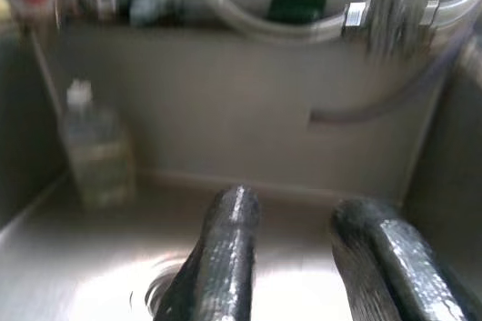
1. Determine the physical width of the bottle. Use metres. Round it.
0.08
